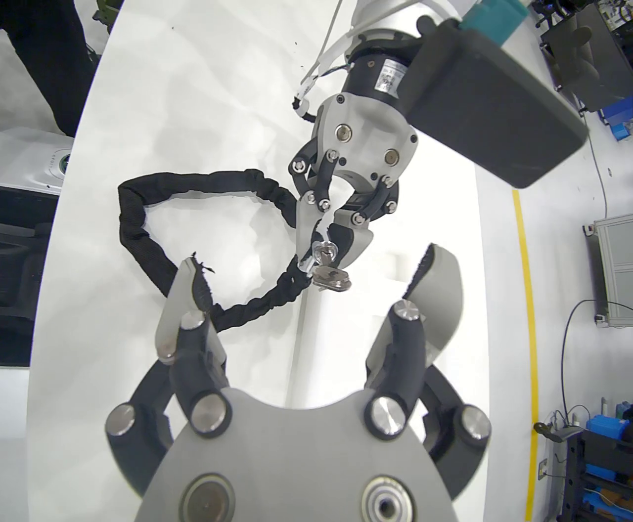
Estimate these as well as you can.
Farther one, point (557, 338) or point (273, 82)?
point (557, 338)
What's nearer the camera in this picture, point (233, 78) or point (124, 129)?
point (124, 129)
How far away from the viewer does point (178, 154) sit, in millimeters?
about 269 millimetres
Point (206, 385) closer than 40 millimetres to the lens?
no
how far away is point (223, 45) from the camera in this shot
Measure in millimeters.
about 305 millimetres
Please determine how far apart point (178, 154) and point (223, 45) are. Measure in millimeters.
about 176 millimetres
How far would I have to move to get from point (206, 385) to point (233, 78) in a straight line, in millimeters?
about 366 millimetres
